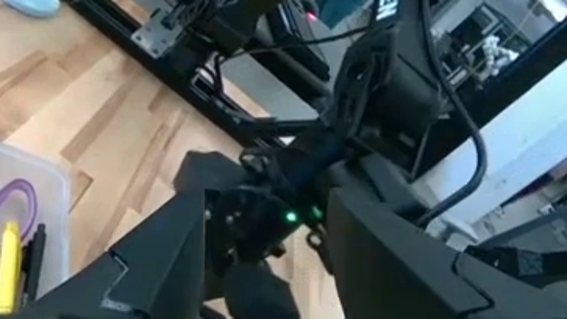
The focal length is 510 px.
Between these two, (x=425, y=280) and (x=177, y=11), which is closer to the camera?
(x=425, y=280)

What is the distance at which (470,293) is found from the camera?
0.07 m

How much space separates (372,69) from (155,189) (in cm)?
31.1

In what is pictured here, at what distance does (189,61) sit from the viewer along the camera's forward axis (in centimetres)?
74.9

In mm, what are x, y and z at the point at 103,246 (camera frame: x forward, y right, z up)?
(467, -170, -82)

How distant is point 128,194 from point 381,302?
504 millimetres

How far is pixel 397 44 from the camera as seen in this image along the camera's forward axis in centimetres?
39.2

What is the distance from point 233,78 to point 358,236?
80.8 cm

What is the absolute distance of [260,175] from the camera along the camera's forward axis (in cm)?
41.4

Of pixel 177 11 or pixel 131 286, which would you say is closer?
pixel 131 286

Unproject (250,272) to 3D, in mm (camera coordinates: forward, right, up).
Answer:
(397, -27, -87)

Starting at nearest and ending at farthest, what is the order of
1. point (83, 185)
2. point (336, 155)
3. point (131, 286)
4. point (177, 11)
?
point (131, 286) → point (336, 155) → point (83, 185) → point (177, 11)

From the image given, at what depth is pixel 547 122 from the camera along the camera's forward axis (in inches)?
126.56

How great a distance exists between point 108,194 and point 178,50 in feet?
0.99

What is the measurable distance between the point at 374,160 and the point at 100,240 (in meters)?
0.27

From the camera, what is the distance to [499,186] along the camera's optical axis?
337.2cm

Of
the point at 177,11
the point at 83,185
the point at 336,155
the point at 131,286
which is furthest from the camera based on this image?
the point at 177,11

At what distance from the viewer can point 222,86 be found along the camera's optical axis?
789 mm

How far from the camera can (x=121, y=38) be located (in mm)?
733

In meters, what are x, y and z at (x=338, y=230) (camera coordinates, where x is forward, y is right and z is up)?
(0.100, 0.010, -0.013)

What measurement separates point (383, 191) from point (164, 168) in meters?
0.33

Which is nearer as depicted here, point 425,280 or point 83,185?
point 425,280

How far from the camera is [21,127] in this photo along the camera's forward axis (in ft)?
1.60
